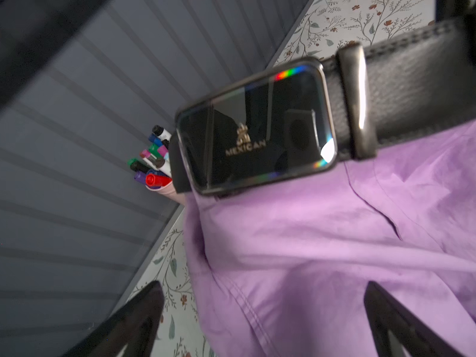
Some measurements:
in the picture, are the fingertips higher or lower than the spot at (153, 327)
The fingertips are higher in the picture.
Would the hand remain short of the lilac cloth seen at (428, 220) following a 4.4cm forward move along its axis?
Yep.
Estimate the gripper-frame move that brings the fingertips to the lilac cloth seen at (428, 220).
Go 15.2cm to the right, 2.7cm down and 8.5cm forward.
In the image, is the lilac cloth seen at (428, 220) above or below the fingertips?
In the image, the lilac cloth seen at (428, 220) is above the fingertips.
